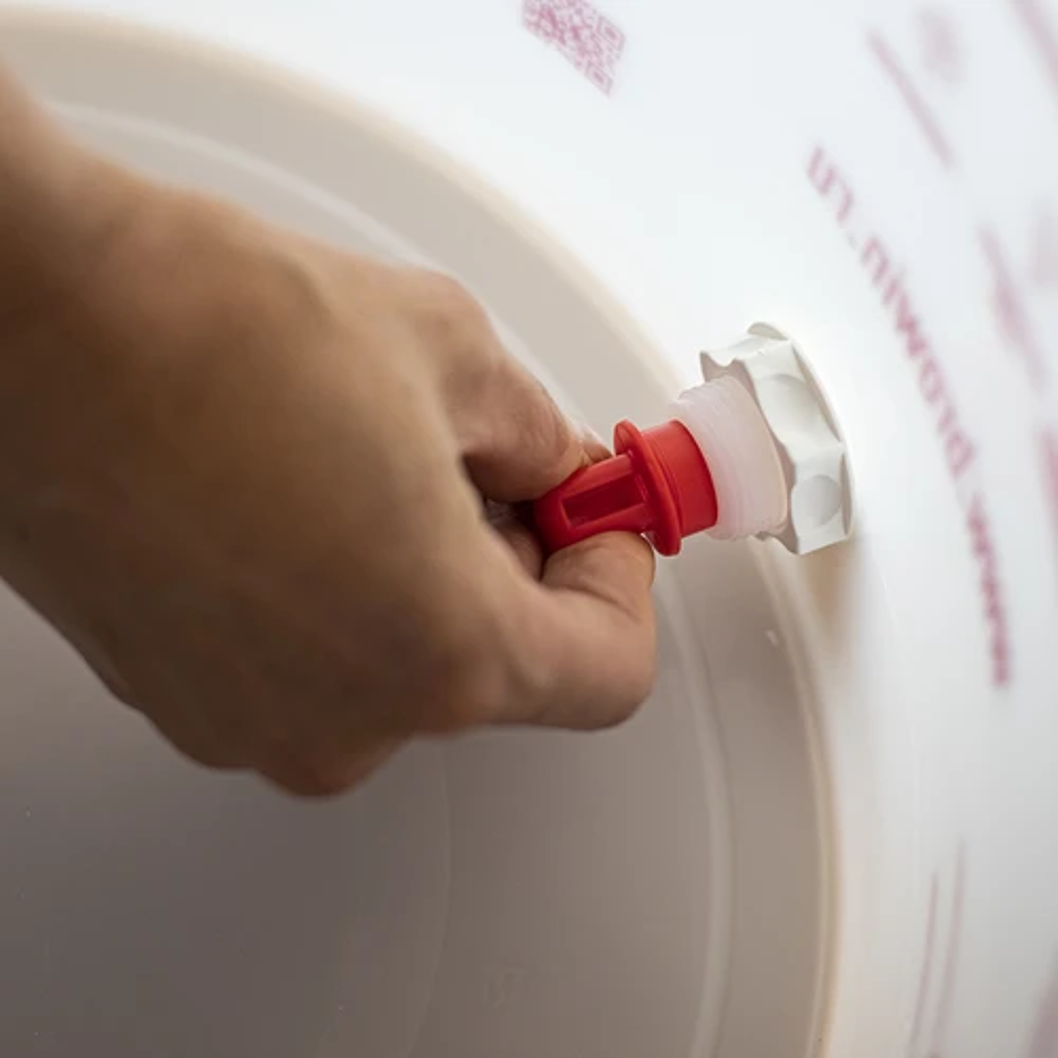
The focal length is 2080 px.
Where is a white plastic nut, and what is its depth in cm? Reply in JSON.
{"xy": [771, 445], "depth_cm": 36.3}
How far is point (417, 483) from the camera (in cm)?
27.3
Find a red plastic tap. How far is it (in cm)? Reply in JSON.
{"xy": [635, 491], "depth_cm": 35.3}
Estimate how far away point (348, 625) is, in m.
0.28
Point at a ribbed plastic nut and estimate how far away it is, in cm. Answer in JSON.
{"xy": [794, 434], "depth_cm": 36.6}
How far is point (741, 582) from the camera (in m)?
0.41
